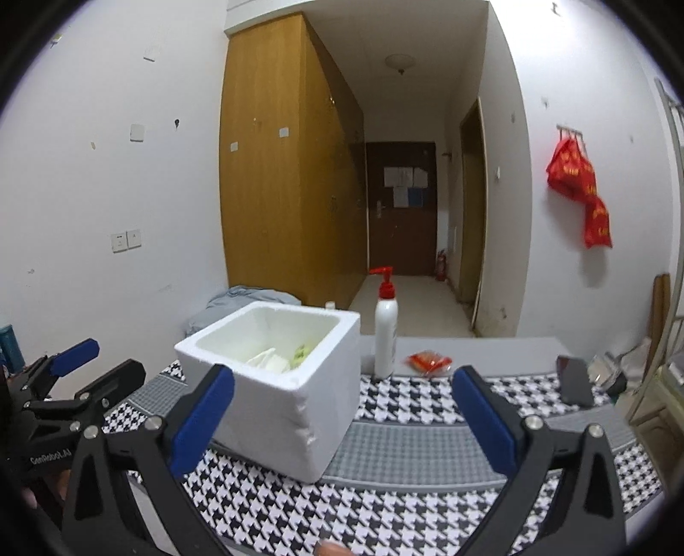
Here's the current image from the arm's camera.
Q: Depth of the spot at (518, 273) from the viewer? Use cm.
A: approx. 125.8 centimetres
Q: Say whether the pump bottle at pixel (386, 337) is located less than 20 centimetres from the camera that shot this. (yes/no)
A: no
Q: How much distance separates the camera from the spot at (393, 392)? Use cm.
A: approx. 42.2 centimetres
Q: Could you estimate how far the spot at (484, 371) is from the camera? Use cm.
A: approx. 44.3 centimetres
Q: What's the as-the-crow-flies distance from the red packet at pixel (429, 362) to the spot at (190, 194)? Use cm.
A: approx. 148.5 centimetres
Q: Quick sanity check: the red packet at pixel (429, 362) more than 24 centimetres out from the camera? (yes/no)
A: yes
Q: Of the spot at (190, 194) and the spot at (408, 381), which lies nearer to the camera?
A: the spot at (408, 381)
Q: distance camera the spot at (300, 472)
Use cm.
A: approx. 24.2 centimetres
